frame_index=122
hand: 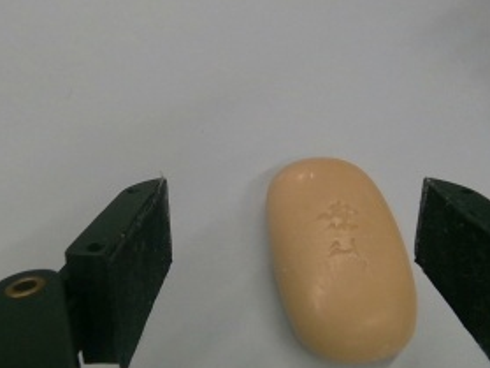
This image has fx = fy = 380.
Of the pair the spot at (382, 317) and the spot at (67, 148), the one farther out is the spot at (67, 148).
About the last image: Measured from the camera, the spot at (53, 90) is 21.8 cm away.
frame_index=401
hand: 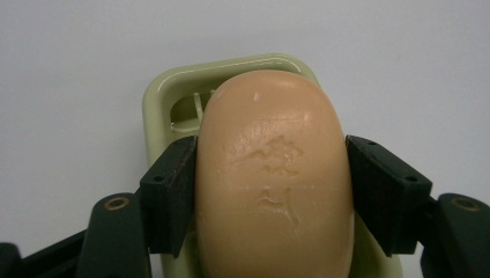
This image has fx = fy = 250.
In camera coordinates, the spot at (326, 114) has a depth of 8.6 cm.
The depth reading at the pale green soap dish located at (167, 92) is 11.6 cm.
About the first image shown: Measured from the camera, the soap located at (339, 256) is 14.7 cm away.
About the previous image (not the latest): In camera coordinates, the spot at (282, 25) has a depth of 26.5 cm.
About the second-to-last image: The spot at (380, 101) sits 23.1 cm from the camera.
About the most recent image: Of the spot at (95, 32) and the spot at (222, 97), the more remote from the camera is the spot at (95, 32).
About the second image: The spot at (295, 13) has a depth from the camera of 18.8 cm.
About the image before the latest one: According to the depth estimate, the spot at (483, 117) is 23.0 cm from the camera.
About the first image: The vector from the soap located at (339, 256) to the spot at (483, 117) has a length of 15.4 cm.
